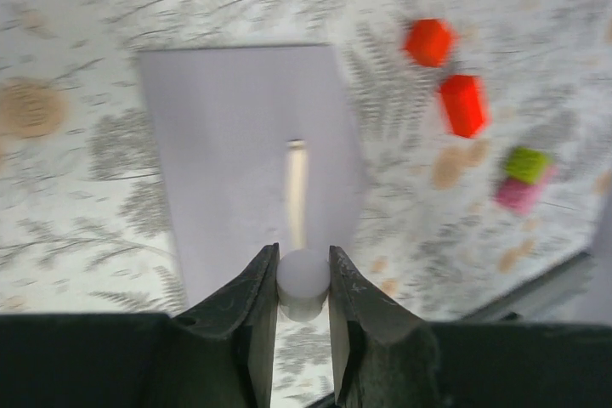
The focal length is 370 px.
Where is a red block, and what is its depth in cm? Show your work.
Location: (461, 89)
Edge pixels: (457, 75), (470, 137)
Apparent size = √((470 - 457)² + (137 - 75)²) = 63 px
Physical size ≈ 5.5 cm
Distance from the camera = focal length · physical size / apparent size = 370 · 5.5 / 63 = 32.3 cm
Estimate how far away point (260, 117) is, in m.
0.25
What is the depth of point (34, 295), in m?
0.22
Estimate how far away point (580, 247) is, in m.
0.61
